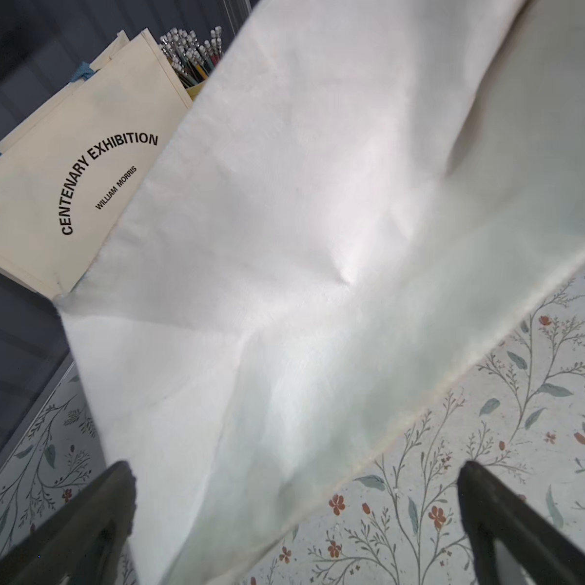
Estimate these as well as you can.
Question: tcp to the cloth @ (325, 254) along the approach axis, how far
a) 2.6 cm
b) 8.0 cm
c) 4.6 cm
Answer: b

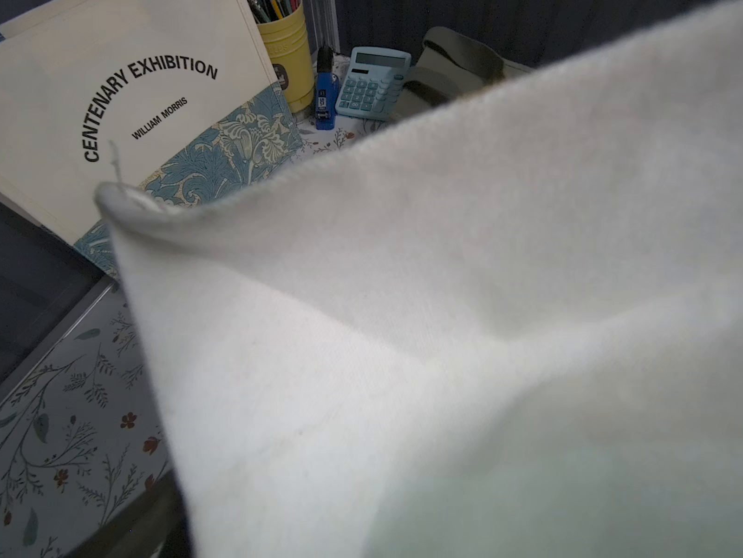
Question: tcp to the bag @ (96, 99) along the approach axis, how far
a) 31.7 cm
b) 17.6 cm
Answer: a

